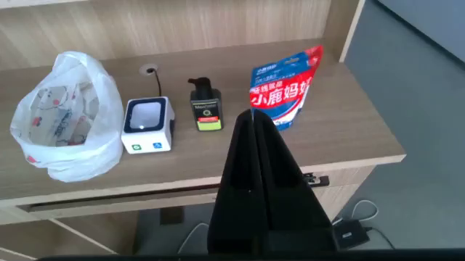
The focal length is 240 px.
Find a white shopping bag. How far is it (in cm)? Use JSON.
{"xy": [62, 119], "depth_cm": 59.1}
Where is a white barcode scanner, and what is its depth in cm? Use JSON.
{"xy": [147, 124], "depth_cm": 50.6}
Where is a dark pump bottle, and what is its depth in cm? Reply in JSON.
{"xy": [205, 107], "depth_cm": 49.9}
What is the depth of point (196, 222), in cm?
112.0
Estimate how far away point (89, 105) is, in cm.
62.8
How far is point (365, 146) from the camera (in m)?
0.53
